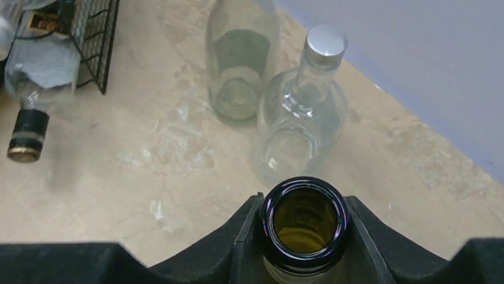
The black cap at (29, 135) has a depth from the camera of 39.7 centimetres.
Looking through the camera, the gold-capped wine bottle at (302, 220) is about 12.9 centimetres away.
